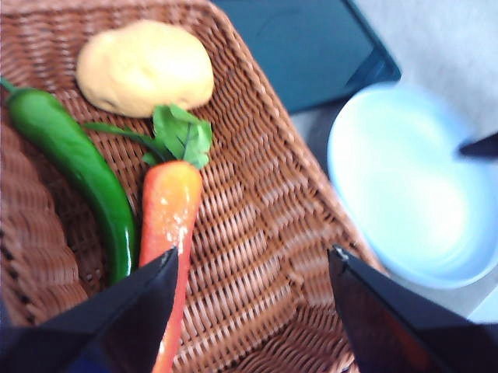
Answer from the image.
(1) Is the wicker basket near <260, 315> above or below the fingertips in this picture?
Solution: Below.
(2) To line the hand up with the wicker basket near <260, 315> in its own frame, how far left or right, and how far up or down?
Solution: Right: 0.4 centimetres and down: 10.6 centimetres.
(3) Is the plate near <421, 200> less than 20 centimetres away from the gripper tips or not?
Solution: No.
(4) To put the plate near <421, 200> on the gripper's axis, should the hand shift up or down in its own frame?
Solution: Down.
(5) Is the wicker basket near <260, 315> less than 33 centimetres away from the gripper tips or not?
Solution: Yes.
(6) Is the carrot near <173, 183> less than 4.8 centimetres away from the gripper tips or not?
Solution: No.
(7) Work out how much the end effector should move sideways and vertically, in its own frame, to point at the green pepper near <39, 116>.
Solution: Left: 13.2 centimetres and up: 3.6 centimetres.
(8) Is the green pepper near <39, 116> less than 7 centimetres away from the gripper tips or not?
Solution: No.
